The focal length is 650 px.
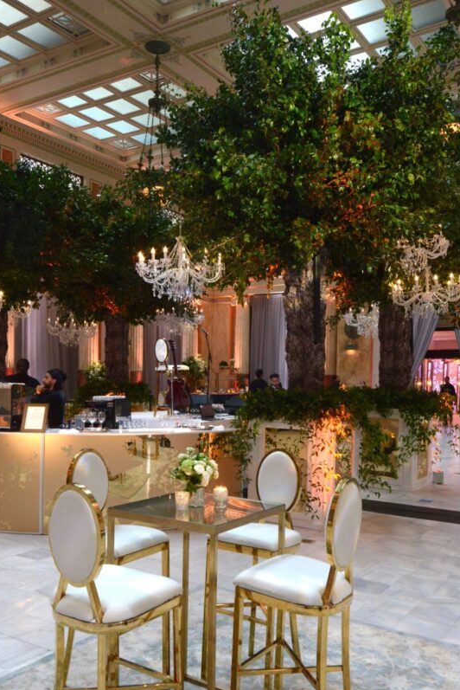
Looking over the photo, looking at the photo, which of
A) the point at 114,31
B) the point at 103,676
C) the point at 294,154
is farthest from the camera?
the point at 114,31

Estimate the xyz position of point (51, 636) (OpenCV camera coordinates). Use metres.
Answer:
(-0.97, 1.59, 3.39)

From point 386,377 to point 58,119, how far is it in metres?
8.70

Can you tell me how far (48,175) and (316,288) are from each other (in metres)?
4.11

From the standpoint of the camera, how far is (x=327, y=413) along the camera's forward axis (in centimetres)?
632

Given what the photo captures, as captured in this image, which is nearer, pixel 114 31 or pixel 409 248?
pixel 409 248

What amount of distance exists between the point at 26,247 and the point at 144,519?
6090 mm

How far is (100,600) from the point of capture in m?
2.22

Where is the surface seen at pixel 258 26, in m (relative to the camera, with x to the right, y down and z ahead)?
(0.24, -2.70, 5.81)

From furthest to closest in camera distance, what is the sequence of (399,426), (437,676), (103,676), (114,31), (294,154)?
(114,31) > (399,426) > (294,154) > (437,676) > (103,676)

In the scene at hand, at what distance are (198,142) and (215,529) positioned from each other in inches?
184

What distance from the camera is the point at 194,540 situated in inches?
217

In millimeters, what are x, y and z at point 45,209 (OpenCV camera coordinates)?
(-2370, -1726, 8450)

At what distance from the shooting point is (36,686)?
111 inches

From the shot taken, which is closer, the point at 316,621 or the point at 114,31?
the point at 316,621

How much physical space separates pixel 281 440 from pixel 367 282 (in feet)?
7.15

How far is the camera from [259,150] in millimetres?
5740

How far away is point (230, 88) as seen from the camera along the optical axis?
6570 mm

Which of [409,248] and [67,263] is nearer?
[409,248]

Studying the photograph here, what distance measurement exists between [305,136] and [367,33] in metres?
5.54

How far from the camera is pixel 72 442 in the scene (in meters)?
5.61

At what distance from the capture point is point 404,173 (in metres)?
5.30

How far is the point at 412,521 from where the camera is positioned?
6.55 m
